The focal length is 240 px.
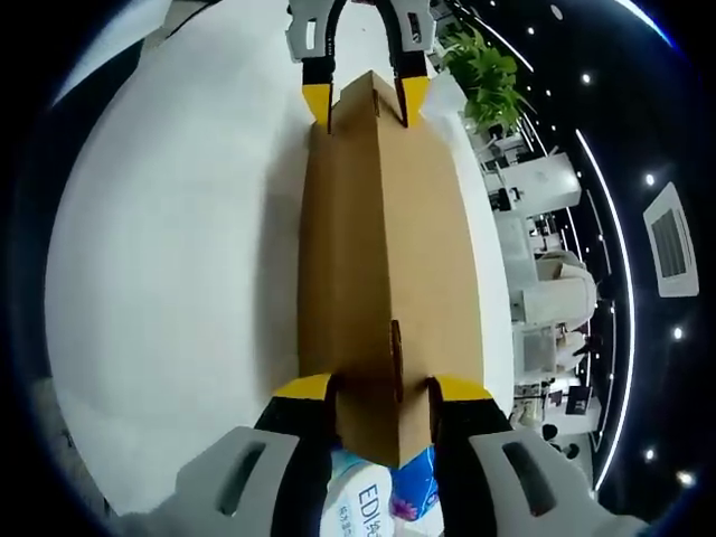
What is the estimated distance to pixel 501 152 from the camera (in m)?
5.18

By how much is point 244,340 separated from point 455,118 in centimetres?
126.5

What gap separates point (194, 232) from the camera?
4.71 inches

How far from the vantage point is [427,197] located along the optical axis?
160mm

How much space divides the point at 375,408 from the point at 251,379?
0.09m

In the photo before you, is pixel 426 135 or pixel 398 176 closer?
pixel 398 176

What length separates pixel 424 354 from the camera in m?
0.12

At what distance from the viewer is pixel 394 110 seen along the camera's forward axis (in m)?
0.16

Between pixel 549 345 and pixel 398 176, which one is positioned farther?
pixel 549 345

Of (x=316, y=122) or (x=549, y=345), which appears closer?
(x=316, y=122)

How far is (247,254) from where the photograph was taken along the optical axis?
149 millimetres

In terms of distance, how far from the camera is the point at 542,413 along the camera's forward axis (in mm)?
2174

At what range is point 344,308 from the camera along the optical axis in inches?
4.83

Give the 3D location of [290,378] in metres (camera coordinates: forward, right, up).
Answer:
(0.154, -0.062, -0.079)

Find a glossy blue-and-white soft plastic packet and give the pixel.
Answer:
(380, 503)

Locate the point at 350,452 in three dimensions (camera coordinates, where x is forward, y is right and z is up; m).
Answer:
(0.101, -0.013, -0.099)

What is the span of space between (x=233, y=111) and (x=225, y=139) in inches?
1.43

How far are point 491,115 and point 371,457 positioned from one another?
817mm
